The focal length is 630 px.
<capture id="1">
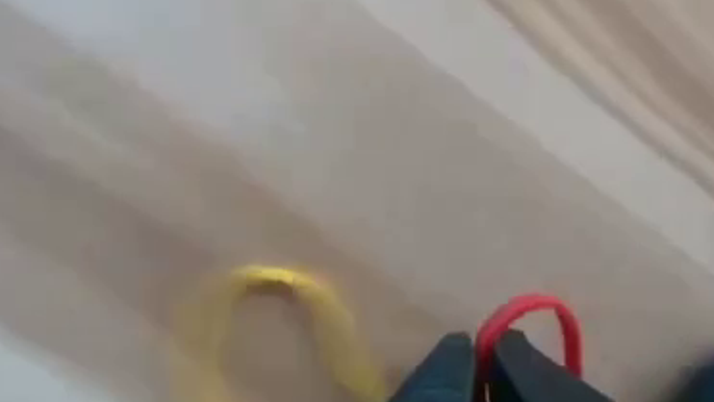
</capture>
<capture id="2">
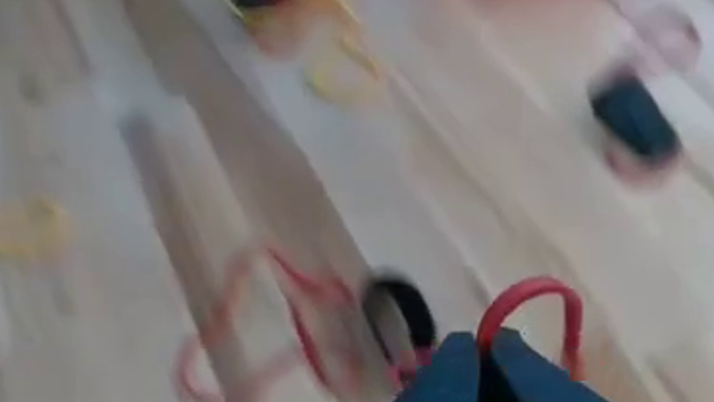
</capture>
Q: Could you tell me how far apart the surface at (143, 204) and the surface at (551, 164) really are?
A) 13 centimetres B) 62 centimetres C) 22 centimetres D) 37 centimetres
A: C
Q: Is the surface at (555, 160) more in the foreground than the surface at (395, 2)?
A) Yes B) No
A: A
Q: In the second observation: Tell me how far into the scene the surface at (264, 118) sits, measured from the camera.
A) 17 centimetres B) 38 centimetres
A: B
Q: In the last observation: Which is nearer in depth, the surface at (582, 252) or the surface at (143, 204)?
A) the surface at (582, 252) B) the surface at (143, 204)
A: A
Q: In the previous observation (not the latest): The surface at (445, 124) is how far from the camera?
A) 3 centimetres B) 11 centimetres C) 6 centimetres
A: B
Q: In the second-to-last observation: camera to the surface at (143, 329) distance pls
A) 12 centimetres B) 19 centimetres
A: A
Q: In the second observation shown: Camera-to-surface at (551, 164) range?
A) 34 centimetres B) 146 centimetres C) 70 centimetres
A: A
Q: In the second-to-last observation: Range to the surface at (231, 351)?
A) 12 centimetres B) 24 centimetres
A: A
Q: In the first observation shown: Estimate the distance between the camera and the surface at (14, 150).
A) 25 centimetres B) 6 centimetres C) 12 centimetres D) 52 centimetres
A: C
